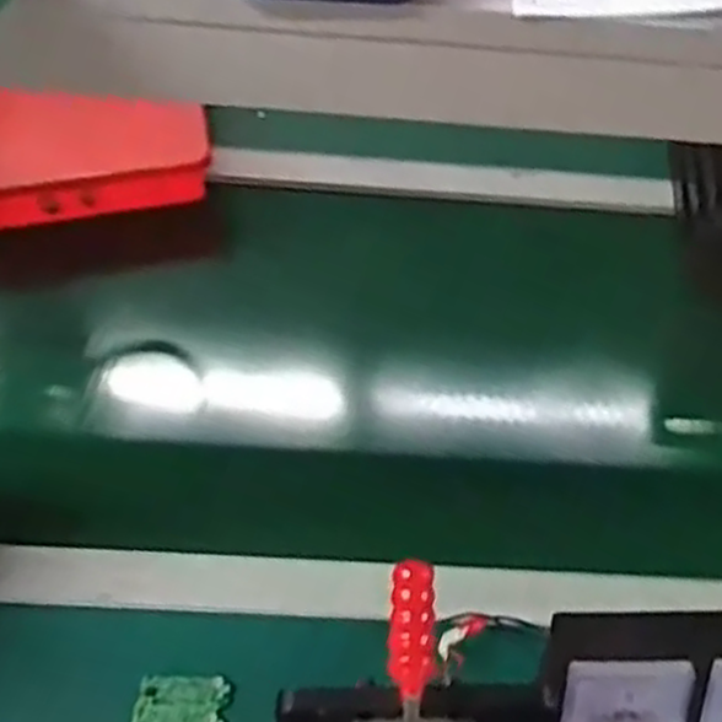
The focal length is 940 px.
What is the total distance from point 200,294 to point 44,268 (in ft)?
0.742

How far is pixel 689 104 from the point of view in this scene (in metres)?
0.356

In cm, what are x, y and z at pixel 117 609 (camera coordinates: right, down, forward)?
(-16.8, 17.5, 72.7)

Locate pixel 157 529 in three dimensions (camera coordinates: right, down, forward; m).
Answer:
(-0.144, 0.122, 0.742)

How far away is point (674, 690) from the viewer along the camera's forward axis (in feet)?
1.588

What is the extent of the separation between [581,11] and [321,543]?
1.719ft

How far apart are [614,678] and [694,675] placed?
0.043m

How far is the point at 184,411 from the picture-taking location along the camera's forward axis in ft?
4.048

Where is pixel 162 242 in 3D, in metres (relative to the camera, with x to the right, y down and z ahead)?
(-0.194, -0.123, 0.998)

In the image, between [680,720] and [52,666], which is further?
[52,666]

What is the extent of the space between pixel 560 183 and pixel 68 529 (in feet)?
1.810

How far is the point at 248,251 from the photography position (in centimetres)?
115.1

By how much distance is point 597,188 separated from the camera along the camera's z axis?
93.4 centimetres

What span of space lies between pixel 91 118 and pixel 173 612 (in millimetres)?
483

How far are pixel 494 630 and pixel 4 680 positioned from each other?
0.334 meters

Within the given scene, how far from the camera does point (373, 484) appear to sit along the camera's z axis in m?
0.775

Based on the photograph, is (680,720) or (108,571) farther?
(108,571)

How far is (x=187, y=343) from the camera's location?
1193mm

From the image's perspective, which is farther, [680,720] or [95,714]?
[95,714]

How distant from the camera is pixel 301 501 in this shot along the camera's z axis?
2.514 feet

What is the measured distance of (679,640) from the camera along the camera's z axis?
48.0 cm
